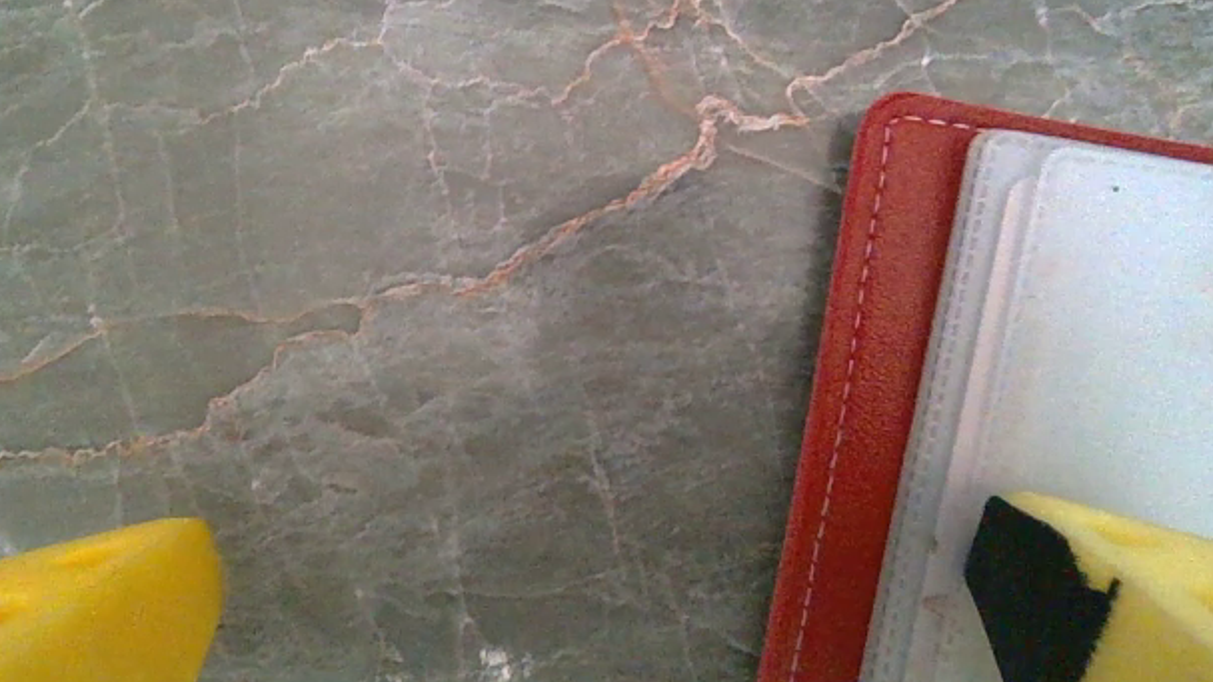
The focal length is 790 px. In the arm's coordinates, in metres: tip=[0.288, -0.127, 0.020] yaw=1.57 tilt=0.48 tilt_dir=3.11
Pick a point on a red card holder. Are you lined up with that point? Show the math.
Red card holder: at (916, 135)
Spot straight below the gripper: (593, 506)
Error right in the image ≈ 0.042 m
Error up in the image ≈ 0.048 m
Image right, in the arm's axes = (cos(yaw), sin(yaw)) = (cos(1.57), sin(1.57)) = (0.001, 1.000)
Image up, in the arm's axes = (-sin(yaw), cos(yaw)) = (-1.000, 0.001)
Move = error right × image right + error up × image up = 0.042 × (0.001, 1.000) + 0.048 × (-1.000, 0.001) = (-0.048, 0.042) m
Goal = tip + move = (0.288, -0.127) + (-0.048, 0.042) = (0.240, -0.085) m
Distance to move = √((-0.048)² + 0.042²) = 0.064 m
Lined up (within 0.02 m)? 0.064 ≥ 0.02, so no
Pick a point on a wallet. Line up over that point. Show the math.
Wallet: at (978, 273)
Spot straight below the gripper: (593, 506)
Error right in the image ≈ 0.048 m
Error up in the image ≈ 0.030 m
Image right, in the arm's axes = (cos(yaw), sin(yaw)) = (cos(1.57), sin(1.57)) = (0.001, 1.000)
Image up, in the arm's axes = (-sin(yaw), cos(yaw)) = (-1.000, 0.001)
Move = error right × image right + error up × image up = 0.048 × (0.001, 1.000) + 0.030 × (-1.000, 0.001) = (-0.030, 0.048) m
Goal = tip + move = (0.288, -0.127) + (-0.030, 0.048) = (0.258, -0.079) m
Distance to move = √((-0.030)² + 0.048²) = 0.057 m
Lined up before the move (within 0.02 m)? 0.057 ≥ 0.02, so no
